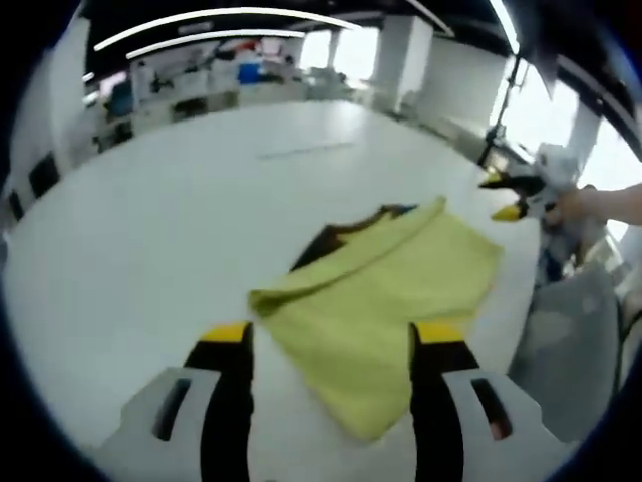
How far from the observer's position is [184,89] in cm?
136.2

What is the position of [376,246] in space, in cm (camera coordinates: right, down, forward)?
(6.2, 1.5, 27.9)

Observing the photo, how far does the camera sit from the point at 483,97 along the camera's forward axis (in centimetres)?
299.8

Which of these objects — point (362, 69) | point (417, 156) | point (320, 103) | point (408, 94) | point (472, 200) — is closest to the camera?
point (472, 200)

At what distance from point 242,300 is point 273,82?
251.2cm

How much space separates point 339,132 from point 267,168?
339mm

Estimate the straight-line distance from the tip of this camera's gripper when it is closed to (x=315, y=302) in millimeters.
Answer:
90

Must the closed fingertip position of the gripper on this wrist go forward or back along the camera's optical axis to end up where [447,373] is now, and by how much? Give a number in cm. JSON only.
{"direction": "back", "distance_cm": 5.3}

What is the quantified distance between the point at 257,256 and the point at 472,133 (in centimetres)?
239.0

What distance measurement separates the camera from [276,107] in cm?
82.9

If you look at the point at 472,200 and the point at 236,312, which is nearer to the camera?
the point at 236,312

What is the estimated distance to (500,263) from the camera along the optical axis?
0.959 ft

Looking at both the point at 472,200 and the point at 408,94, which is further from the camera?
the point at 408,94

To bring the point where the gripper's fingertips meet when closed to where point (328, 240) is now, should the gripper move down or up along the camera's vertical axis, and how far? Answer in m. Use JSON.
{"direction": "up", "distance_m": 0.043}

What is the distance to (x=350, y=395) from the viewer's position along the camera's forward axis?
0.148m

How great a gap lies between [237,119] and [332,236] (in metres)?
0.674

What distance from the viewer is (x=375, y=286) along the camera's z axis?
9.31 inches

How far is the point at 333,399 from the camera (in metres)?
0.145

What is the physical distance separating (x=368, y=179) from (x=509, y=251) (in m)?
0.339

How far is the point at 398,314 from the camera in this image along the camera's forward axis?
0.699 ft

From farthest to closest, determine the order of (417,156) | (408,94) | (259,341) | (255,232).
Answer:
(408,94), (417,156), (255,232), (259,341)

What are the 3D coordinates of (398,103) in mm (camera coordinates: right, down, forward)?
(1342, -2535, 3431)

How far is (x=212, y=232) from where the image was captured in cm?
26.5

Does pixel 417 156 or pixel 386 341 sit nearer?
pixel 386 341

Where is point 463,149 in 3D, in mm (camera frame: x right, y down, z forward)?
(1476, -940, 1872)

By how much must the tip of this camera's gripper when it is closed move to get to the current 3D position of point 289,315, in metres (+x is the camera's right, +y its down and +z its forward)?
(-0.037, 0.029, 0.072)

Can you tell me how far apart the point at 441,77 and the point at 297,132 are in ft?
16.957
